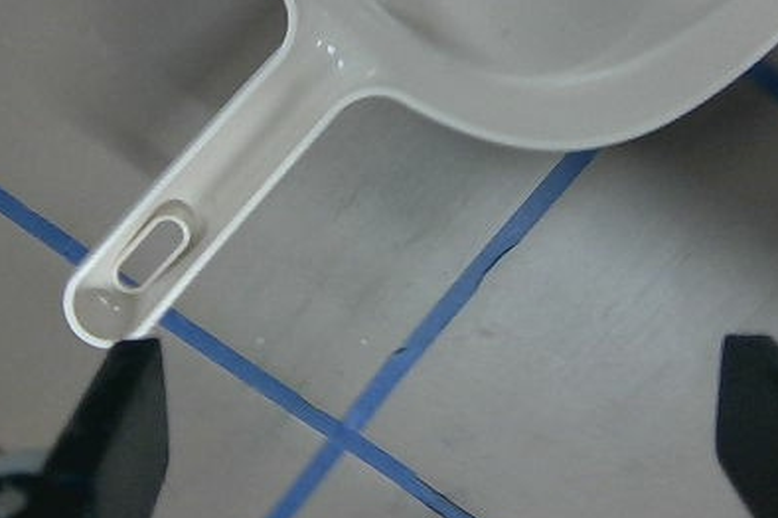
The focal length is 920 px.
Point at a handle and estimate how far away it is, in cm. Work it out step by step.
Position in the image: (212, 186)
Edge pixels: (82, 334), (337, 45)
Span in the image = √((337 - 82)² + (334 - 45)²) = 385 px
Physical span ≈ 12.9 cm
Depth = focal length × physical span / span in the image = 920 × 12.9 / 385 = 30.8 cm
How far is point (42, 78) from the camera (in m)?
0.385
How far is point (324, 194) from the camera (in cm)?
39.5
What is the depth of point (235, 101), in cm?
30.8
